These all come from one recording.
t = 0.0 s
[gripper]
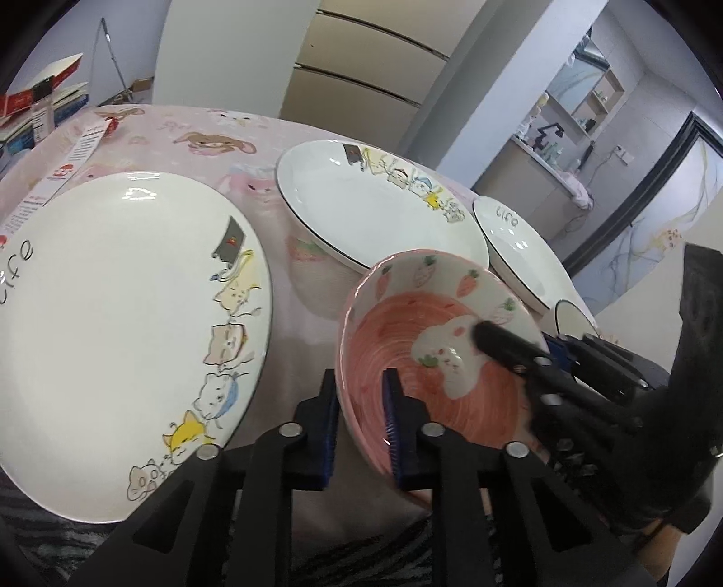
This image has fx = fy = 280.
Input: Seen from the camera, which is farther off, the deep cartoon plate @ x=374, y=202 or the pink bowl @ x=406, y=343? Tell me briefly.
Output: Looks like the deep cartoon plate.
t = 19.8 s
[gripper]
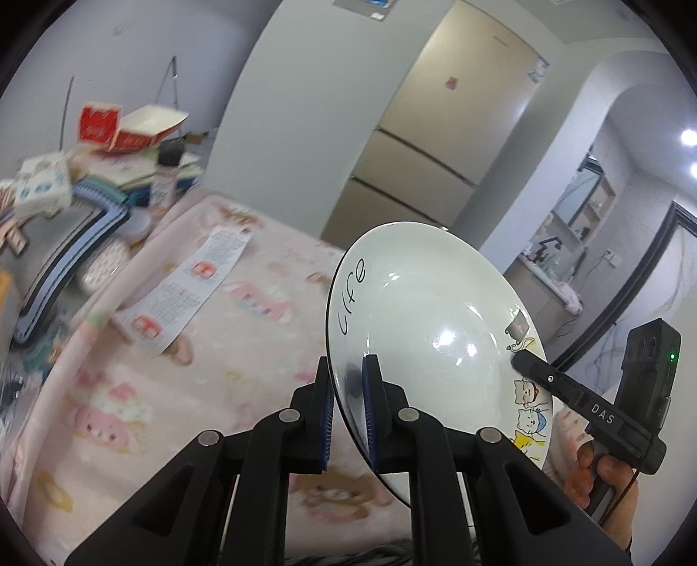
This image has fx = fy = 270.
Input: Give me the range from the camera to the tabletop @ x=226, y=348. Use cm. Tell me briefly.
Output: Roughly 22.1 centimeters from the viewpoint.
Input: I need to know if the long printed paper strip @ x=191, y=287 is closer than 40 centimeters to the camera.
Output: Yep.
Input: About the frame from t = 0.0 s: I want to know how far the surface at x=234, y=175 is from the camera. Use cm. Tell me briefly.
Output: Around 20.8 centimeters.
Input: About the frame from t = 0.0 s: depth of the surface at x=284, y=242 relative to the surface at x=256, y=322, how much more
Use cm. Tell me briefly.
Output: About 6.8 centimeters.
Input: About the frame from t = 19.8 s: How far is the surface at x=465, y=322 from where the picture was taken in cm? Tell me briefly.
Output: Around 20.1 centimeters.
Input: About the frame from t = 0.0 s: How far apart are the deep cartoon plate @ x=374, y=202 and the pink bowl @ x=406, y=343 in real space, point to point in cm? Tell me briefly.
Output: Straight line: 15.9 centimeters.
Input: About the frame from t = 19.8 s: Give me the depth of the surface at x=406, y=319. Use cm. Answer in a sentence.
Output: The depth is 17.5 centimeters.
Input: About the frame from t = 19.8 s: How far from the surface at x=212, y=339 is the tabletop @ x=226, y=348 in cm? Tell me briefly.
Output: About 1.6 centimeters.
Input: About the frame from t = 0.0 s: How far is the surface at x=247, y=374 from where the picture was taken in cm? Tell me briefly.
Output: 10.3 centimeters, roughly.
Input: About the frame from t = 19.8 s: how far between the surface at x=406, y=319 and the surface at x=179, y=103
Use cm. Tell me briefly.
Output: About 328.6 centimeters.
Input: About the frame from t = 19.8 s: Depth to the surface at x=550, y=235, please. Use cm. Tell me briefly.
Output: Roughly 154.6 centimeters from the viewpoint.
